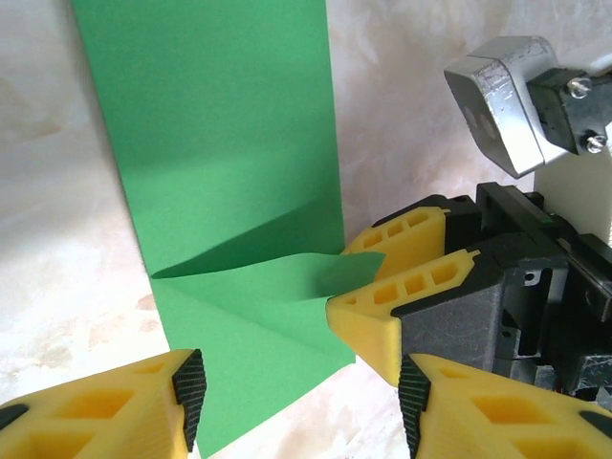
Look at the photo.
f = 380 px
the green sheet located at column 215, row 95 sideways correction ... Left: 3.4cm
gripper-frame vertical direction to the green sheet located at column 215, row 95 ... Up
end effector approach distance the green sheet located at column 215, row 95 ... 8.6cm
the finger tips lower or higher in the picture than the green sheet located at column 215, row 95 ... Lower
